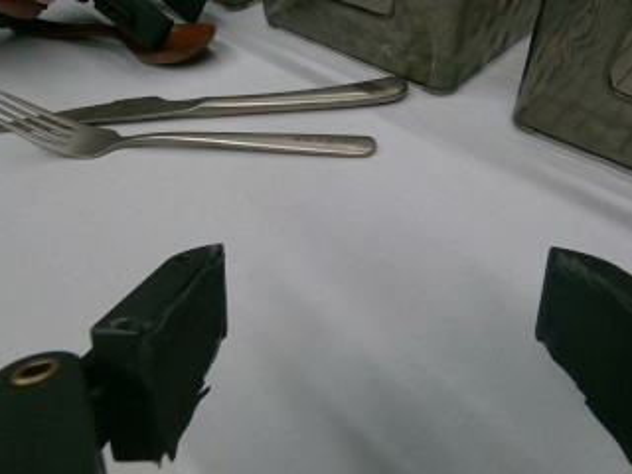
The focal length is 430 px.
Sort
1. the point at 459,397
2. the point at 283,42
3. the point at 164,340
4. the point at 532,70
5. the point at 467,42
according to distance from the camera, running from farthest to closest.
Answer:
1. the point at 283,42
2. the point at 467,42
3. the point at 532,70
4. the point at 459,397
5. the point at 164,340

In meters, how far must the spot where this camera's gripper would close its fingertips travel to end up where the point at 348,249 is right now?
0.051

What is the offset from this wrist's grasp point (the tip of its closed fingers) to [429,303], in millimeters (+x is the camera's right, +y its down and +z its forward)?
(24, 16, 32)

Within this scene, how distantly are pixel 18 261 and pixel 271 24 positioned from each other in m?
0.209

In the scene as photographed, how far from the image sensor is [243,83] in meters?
0.248

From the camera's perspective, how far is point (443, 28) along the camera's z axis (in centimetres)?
19.6

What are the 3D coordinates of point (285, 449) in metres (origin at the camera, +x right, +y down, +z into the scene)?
(-0.008, 0.060, 0.121)

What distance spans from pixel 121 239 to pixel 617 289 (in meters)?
0.173

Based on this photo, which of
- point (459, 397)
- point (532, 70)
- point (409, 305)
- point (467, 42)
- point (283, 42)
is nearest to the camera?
point (459, 397)

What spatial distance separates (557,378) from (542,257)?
0.147 ft

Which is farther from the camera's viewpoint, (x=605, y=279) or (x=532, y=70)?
(x=532, y=70)

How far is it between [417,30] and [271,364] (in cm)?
16.7

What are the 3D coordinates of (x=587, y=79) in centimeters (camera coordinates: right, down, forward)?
(10.7, -6.2, 16.2)

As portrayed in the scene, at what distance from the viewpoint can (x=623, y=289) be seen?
0.238ft

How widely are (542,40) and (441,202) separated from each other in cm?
7.6

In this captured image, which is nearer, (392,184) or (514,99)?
(392,184)

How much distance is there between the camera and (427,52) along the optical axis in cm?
20.7

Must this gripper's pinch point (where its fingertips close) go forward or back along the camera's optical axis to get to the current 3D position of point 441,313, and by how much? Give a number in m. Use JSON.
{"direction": "forward", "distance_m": 0.029}

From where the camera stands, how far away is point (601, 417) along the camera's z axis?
0.248ft

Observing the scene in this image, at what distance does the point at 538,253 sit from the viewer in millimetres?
150

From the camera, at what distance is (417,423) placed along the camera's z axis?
4.73 inches

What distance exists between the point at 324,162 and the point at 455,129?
0.211 feet

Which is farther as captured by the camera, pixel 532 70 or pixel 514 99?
pixel 514 99

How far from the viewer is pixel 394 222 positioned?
0.168 m

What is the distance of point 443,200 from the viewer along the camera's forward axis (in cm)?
17.3

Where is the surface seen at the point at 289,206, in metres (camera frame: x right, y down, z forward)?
(-0.011, -0.013, 0.182)

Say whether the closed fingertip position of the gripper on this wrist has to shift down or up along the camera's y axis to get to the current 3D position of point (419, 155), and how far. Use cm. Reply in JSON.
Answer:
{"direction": "up", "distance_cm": 4.4}
